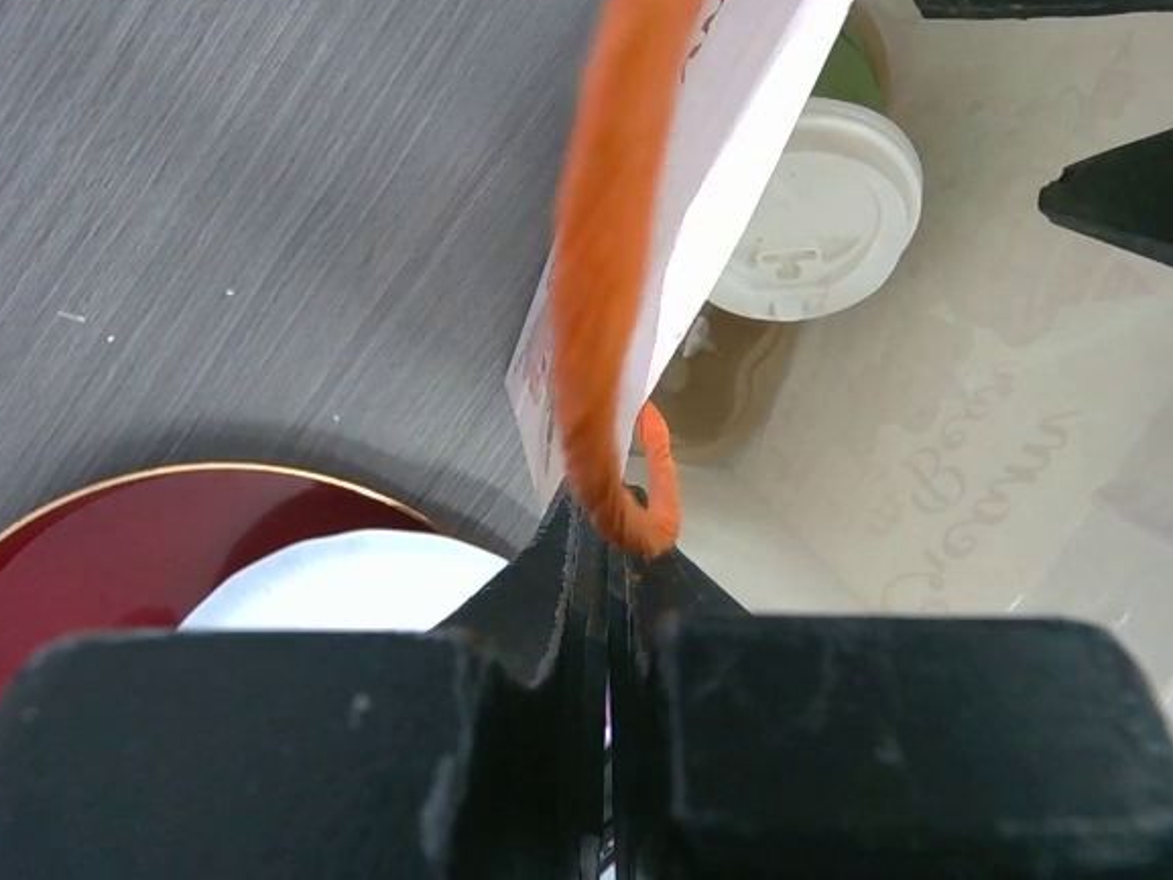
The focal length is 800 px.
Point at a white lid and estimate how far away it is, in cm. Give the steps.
Pixel: (838, 210)
Opposite edges: (784, 319), (885, 118)
Size in pixels = √((885 - 784)² + (319 - 118)²) = 225 px
True size ≈ 7.5 cm
Distance from the camera = focal length × true size / size in pixels = 800 × 7.5 / 225 = 26.7 cm
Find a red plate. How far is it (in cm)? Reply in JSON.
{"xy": [125, 553], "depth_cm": 36.9}
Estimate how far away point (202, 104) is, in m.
0.334
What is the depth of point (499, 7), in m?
0.345
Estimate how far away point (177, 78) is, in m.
0.330
